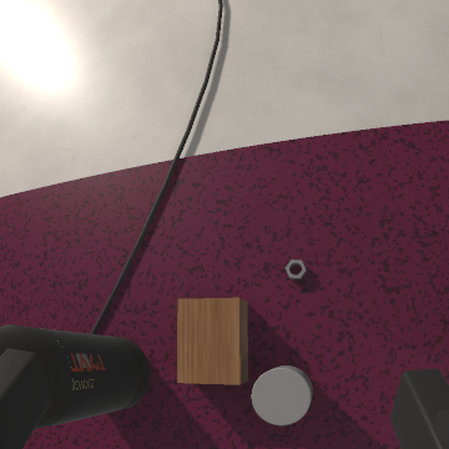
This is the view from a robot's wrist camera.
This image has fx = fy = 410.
Tell me the sideways distance I'd have to cover to line up with the bottle at pixel (x=66, y=363). Reply in plain English.
Answer: 62 millimeters left, approximately.
Please estimate the fingertips' distance from the block at pixel (x=212, y=341). Reply in plain English.
Answer: approx 86 millimeters
relative position of the spot at pixel (x=337, y=36) wrt fingertips in gripper coords
Reply in plain English.
Answer: 67 millimeters right, 125 millimeters up and 201 millimeters forward, relative to the hand.
What distance separates the cylinder at pixel (x=282, y=395) from the camera? Reply in plain English.
Answer: 177 millimeters.
